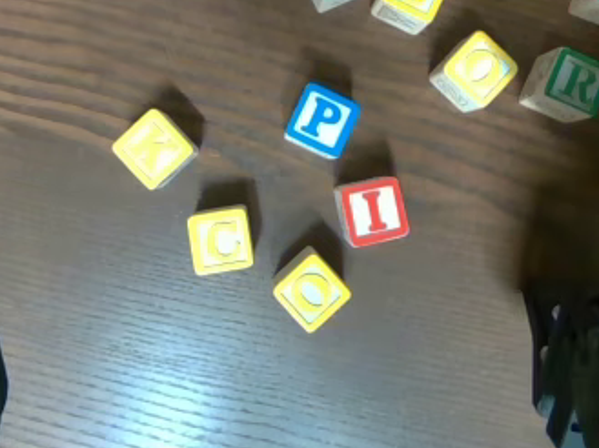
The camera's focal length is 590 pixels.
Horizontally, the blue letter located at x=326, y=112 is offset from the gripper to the right.
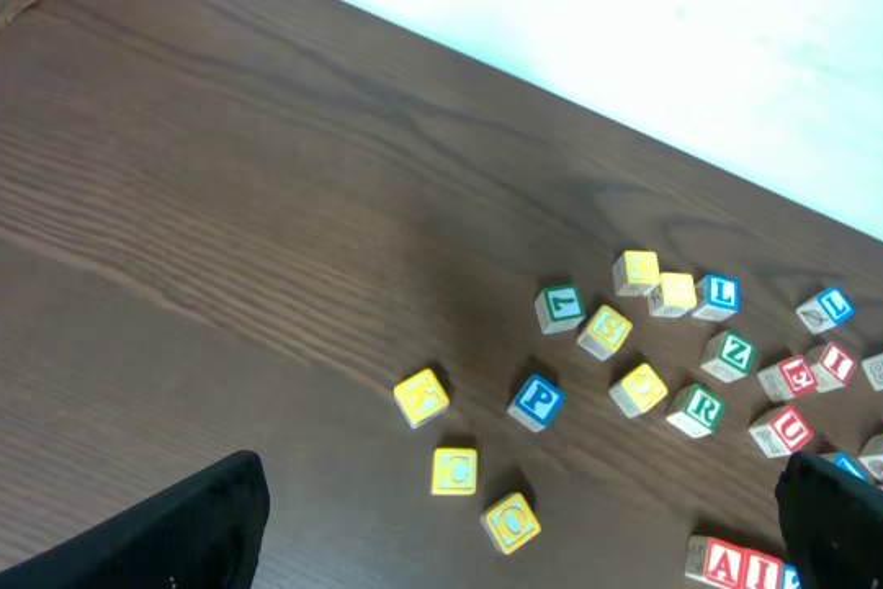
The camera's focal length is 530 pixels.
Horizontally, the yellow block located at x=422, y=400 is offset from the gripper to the left.
